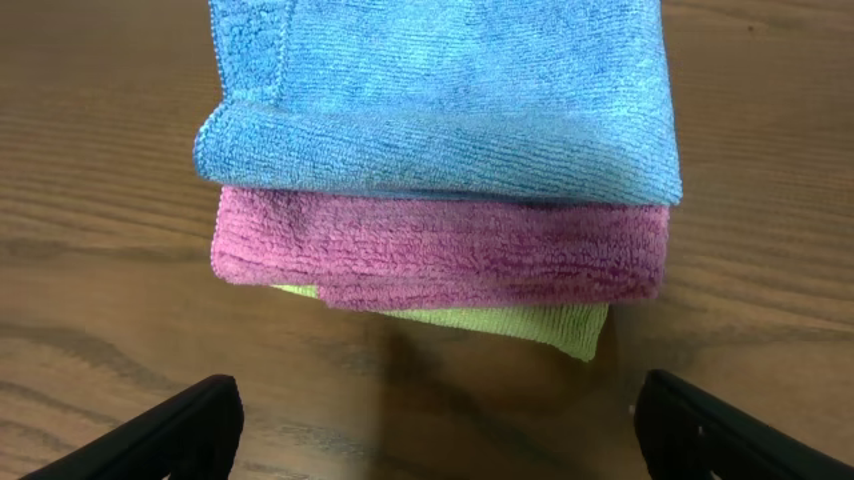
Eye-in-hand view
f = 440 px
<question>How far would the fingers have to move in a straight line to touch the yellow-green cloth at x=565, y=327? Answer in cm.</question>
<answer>around 8.3 cm</answer>
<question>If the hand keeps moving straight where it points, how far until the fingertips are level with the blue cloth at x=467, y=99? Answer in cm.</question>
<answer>around 7.7 cm</answer>
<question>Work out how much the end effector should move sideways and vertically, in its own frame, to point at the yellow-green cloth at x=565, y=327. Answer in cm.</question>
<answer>5.1 cm right / 2.8 cm down</answer>
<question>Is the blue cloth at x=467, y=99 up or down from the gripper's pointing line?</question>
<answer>up</answer>
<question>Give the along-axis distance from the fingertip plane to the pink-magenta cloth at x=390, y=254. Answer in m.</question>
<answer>around 0.057 m</answer>
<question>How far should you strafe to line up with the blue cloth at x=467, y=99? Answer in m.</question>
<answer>0.013 m right</answer>
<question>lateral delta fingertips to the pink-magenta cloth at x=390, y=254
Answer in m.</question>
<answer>0.013 m left</answer>
